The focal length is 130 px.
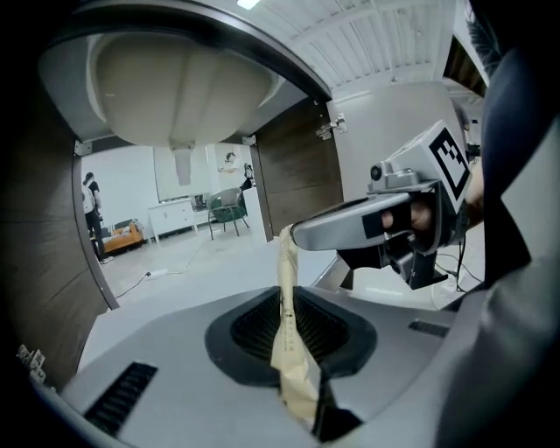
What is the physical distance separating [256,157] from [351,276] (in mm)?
689

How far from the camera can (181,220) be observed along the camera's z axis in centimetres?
264.0

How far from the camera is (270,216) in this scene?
674mm

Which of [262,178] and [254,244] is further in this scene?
[254,244]

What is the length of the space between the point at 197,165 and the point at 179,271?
12.026 ft

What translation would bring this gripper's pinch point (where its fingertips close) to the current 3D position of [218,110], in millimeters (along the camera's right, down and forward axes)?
(-159, -321, 129)

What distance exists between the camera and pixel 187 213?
107.79 inches

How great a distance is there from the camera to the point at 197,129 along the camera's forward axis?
25.1cm

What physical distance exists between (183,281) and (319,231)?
944 mm

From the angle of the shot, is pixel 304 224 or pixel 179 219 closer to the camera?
pixel 304 224

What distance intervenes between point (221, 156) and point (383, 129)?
4.60 metres

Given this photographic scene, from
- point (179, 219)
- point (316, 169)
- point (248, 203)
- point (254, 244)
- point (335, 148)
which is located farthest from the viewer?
point (179, 219)

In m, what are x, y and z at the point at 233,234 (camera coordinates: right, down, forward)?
(-0.681, 0.160, 1.772)

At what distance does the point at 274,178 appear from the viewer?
1.921 ft

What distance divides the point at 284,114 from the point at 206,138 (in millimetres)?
328

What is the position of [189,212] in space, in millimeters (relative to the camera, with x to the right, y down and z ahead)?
(-2207, -270, 2773)

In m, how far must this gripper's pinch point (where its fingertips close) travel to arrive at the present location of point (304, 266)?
0.22

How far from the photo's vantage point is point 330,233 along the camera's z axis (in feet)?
0.34

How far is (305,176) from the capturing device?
47.4 centimetres

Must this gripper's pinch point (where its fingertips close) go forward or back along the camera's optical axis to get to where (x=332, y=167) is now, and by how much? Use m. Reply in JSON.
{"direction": "forward", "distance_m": 0.285}

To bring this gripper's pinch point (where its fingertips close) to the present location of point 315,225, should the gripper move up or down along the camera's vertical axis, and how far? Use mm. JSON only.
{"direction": "up", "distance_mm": 52}

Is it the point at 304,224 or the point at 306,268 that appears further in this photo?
the point at 306,268

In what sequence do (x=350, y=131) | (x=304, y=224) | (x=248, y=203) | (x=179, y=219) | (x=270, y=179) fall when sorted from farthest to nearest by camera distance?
(x=179, y=219) → (x=248, y=203) → (x=270, y=179) → (x=350, y=131) → (x=304, y=224)

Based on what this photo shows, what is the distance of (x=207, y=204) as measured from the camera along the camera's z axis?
1783 mm

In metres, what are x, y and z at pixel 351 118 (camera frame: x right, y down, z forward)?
(0.196, -0.298, 0.291)

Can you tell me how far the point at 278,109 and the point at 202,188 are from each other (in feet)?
12.86

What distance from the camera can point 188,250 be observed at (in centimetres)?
135.8
